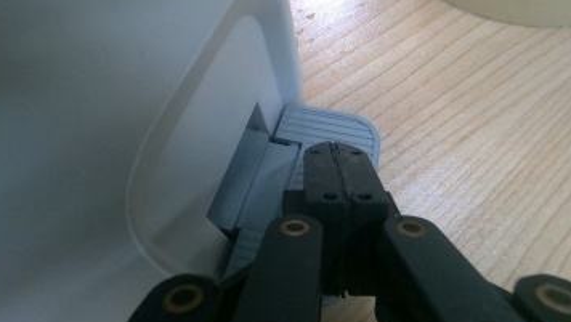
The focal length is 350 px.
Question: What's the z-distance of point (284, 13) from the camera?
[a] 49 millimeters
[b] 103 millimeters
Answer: b

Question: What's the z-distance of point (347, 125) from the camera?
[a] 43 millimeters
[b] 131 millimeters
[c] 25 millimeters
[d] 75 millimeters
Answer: b

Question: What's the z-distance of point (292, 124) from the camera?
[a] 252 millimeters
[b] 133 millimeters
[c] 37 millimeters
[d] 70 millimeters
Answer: b

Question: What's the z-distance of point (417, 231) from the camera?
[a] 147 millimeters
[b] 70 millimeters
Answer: b

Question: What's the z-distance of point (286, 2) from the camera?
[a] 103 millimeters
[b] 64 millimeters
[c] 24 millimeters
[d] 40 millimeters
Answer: a

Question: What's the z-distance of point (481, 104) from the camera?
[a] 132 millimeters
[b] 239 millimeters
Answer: a

